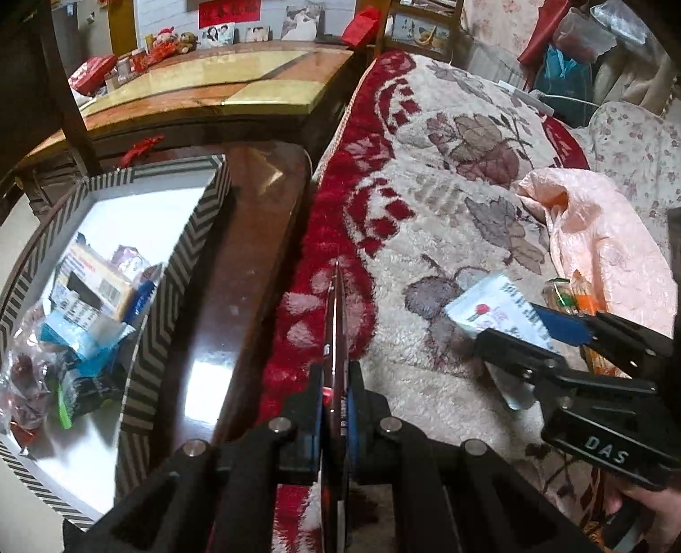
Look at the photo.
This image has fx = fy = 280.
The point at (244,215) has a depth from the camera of 0.240 m.
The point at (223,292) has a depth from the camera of 0.192 m.
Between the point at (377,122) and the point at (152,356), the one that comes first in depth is the point at (152,356).
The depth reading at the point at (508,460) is 0.143 m.
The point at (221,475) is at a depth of 0.059 m.
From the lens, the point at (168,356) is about 0.156 m away.
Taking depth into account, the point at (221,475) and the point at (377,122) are 0.452 m apart.
